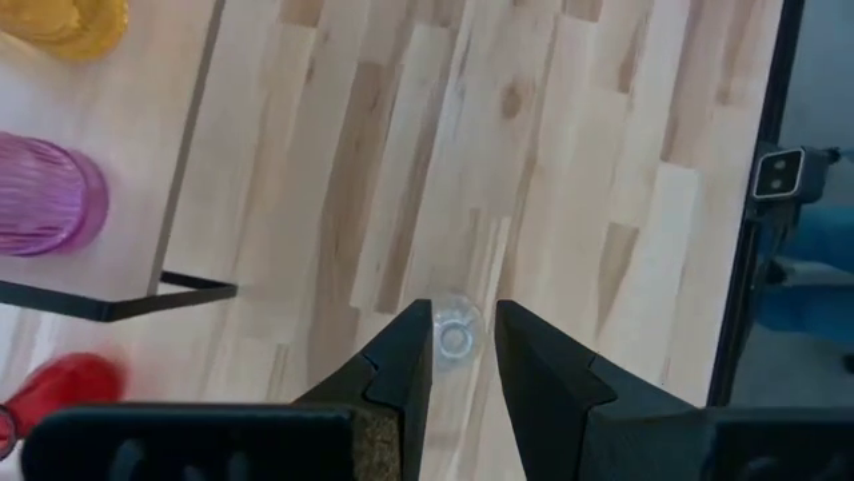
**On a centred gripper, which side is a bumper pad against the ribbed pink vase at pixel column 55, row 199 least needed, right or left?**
Right.

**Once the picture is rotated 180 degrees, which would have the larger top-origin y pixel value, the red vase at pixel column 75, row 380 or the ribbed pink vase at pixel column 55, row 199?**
The ribbed pink vase.

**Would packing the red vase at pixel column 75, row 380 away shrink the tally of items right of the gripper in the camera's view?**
No.

